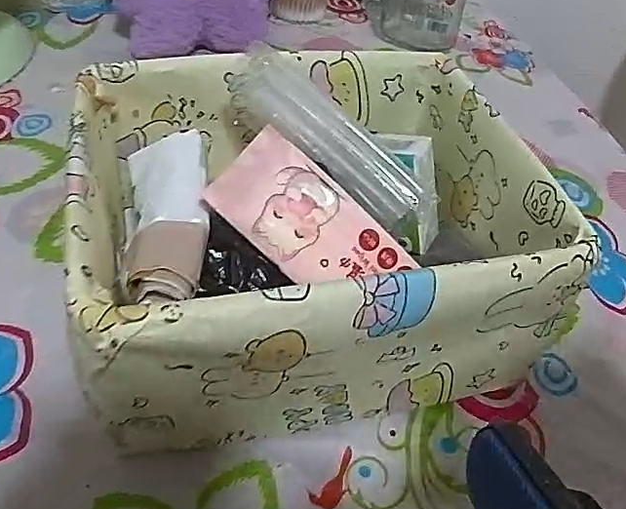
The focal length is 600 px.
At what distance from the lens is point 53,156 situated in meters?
0.361

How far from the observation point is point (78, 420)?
9.41 inches

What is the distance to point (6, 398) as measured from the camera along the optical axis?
0.785 feet

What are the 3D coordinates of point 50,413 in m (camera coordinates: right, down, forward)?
(-0.113, 0.071, 0.238)

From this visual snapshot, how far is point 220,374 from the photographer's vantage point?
190mm

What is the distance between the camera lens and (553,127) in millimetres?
466

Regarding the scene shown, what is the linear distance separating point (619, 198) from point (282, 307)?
1.128 feet

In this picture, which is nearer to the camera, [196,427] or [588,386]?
[196,427]

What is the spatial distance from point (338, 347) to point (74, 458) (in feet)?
0.412

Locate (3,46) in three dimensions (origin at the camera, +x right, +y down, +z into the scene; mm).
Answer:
(-251, -175, 427)

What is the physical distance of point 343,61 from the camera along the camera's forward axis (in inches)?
11.58

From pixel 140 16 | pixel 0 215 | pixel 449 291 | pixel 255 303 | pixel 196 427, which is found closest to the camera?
pixel 255 303

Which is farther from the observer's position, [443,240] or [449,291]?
[443,240]

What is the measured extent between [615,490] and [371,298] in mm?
176

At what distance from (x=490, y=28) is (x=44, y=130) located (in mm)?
464

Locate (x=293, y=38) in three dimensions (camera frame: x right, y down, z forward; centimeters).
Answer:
(-1.4, -19.2, 51.1)

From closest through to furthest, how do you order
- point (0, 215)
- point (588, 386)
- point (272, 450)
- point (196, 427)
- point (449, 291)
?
1. point (449, 291)
2. point (196, 427)
3. point (272, 450)
4. point (588, 386)
5. point (0, 215)

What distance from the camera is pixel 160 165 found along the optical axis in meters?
0.253

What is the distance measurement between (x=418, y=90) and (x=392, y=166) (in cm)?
8.7

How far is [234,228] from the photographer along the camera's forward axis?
0.234 m

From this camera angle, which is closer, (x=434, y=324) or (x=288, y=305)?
(x=288, y=305)

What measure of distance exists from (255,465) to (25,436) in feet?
0.329

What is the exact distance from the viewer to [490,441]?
108 mm
